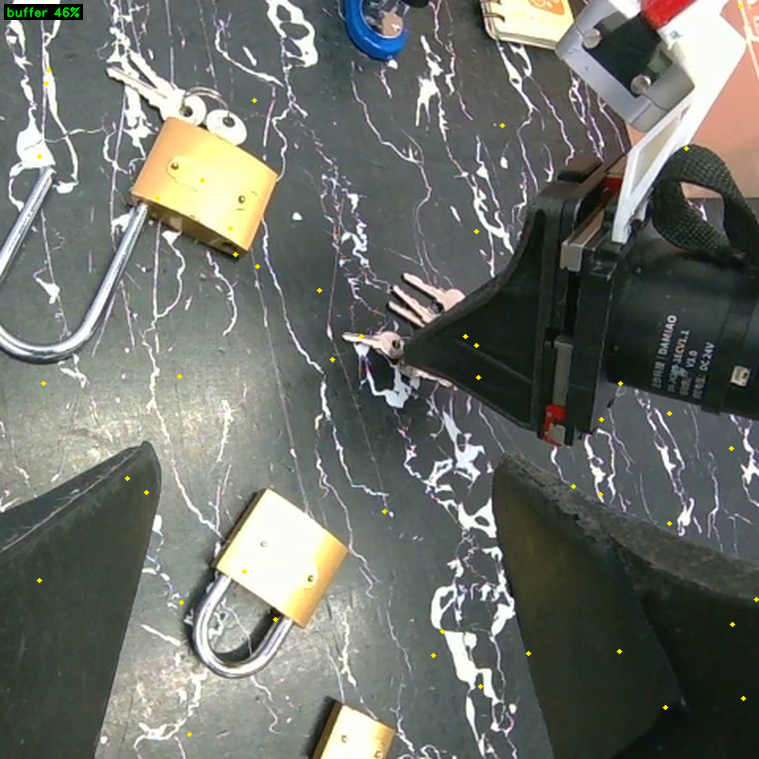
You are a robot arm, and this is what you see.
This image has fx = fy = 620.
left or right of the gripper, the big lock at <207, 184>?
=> Left
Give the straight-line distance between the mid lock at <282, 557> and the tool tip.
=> 12.2 cm
